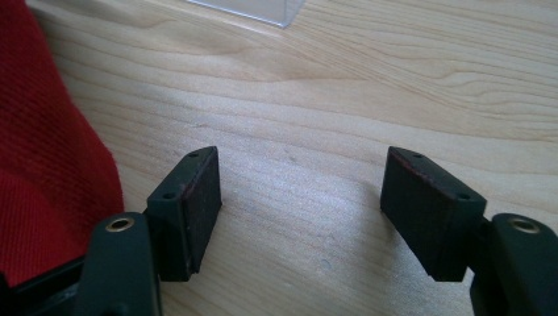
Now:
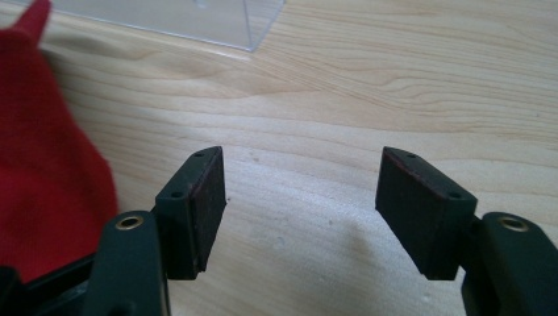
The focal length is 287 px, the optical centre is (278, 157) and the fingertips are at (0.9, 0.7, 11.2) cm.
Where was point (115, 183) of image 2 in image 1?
[119, 178]
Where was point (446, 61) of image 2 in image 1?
[513, 55]
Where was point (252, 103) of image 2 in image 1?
[285, 89]
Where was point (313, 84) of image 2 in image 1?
[359, 72]
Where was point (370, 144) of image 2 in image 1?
[429, 148]
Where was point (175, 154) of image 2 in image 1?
[192, 146]
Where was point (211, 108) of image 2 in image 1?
[236, 92]
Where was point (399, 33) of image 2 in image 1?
[456, 19]
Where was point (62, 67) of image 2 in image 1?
[55, 31]
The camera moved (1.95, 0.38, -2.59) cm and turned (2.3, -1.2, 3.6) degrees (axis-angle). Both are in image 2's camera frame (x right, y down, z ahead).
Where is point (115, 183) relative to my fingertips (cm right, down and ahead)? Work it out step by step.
Match in image 1: (119, 178)
Lens distortion: small
Corrected for the turn = (119, 178) rotated by (-2.3, 1.2, -3.6) degrees = (128, 199)
Shift in y = 199 − 183 = 16 px
Pixels from centre = 199 − 157 = 42 px
Depth = (focal length × move down − pixels from centre × move ahead) ÷ shift = (287 × 0.38 − 42 × (-2.59)) ÷ 16 = (109.06 − (-108.78)) ÷ 16 = 217.84 ÷ 16 = 13.6 cm
Right of the camera = (x − centre x) × depth ÷ focal length = (115 − 278) × 13.6 ÷ 287 = -7.7 cm
Down from the camera = (y − centre y) × depth ÷ focal length = (183 − 157) × 13.6 ÷ 287 = 1.2 cm
Offset = (right, down, depth) − fingertips = (-7.7, 1.2, 13.6) − (0.9, 0.7, 11.2) = (-8.6, 0.5, 2.4) cm
Is that point where the fingertips would close? no
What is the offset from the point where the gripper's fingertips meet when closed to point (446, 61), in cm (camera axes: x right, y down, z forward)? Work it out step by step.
Match in image 1: (513, 55)
Lens distortion: small
Corrected for the turn = (513, 55) rotated by (-2.3, 1.2, -3.6) degrees = (513, 51)
Shift in x = 513 − 446 = 67 px
Pixels from centre = 513 − 278 = 235 px
Depth = (focal length × move right − pixels from centre × move ahead) ÷ shift = (287 × 1.95 − 235 × (-2.59)) ÷ 67 = (559.65 − (-608.65)) ÷ 67 = 1168.3 ÷ 67 = 17.4 cm
Right of the camera ≈ 10.3 cm
Down from the camera ≈ -5.9 cm
Offset = (right, down, depth) − fingertips = (10.3, -5.9, 17.4) − (0.9, 0.7, 11.2) = (9.4, -6.6, 6.2) cm
Is that point where the fingertips would close? no
